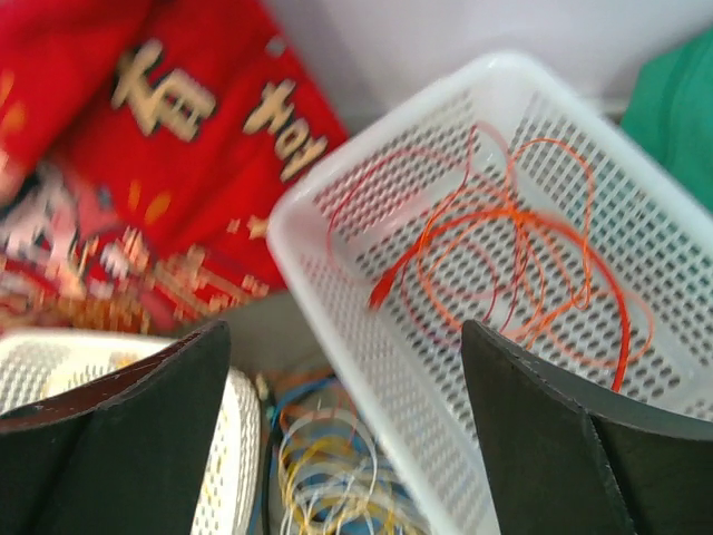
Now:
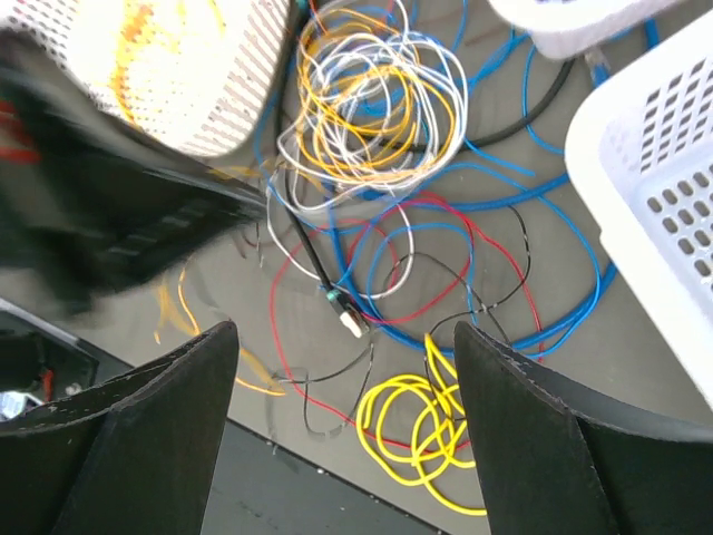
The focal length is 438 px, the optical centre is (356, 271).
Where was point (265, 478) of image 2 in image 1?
out of view
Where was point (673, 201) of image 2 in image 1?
out of view
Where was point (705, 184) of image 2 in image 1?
out of view
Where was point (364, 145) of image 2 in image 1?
out of view
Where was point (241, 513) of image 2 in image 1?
out of view
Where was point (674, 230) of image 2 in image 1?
out of view
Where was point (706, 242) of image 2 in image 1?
out of view
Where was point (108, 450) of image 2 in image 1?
on the gripper
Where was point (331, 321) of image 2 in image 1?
out of view
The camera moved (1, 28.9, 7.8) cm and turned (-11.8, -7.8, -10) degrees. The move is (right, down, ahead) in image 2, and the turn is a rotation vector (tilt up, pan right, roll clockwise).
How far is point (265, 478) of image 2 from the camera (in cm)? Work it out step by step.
Same point in image 1: out of view, so can't triangulate
Depth ≈ 37.6 cm
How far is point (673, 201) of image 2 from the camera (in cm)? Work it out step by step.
Same point in image 1: out of view, so can't triangulate
Depth ≈ 27.5 cm
